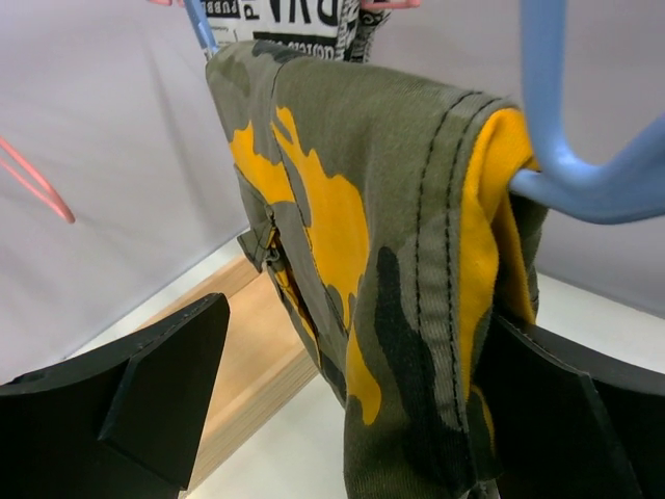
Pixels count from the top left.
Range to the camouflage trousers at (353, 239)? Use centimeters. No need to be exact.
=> ~13 cm
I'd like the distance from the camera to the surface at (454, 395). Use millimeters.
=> ~89 mm
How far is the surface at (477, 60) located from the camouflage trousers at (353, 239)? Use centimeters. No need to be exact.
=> ~45 cm
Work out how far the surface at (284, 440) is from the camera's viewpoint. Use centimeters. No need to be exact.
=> ~46 cm
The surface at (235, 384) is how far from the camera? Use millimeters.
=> ~524 mm
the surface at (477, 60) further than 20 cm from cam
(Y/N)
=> Y
